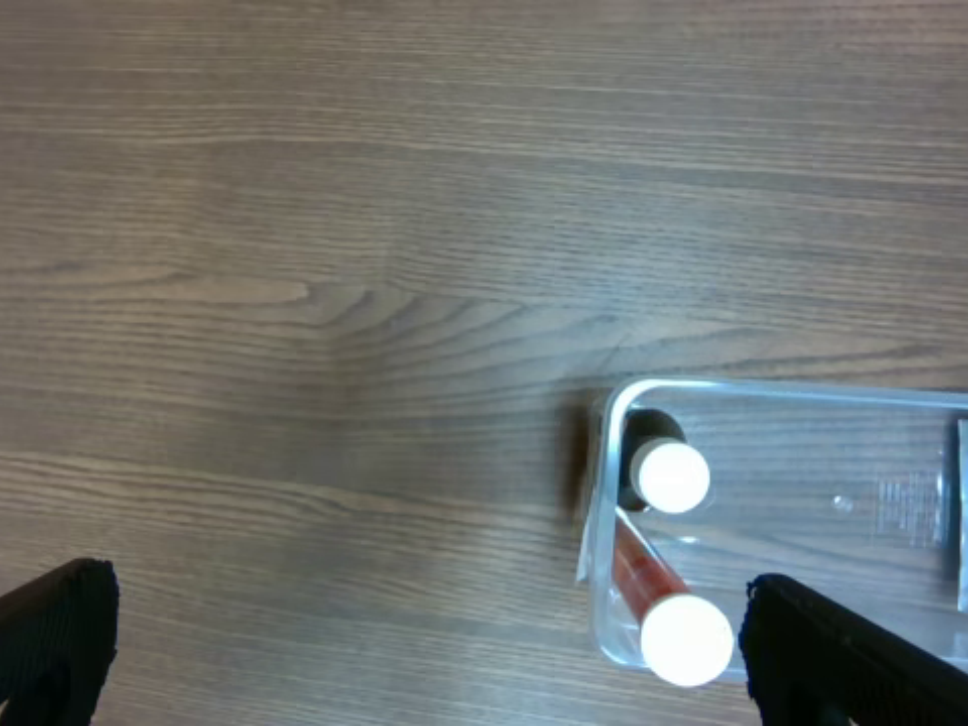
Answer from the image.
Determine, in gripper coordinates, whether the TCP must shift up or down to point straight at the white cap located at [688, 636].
Shift down.

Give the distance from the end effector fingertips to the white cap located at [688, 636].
196 mm in a straight line.

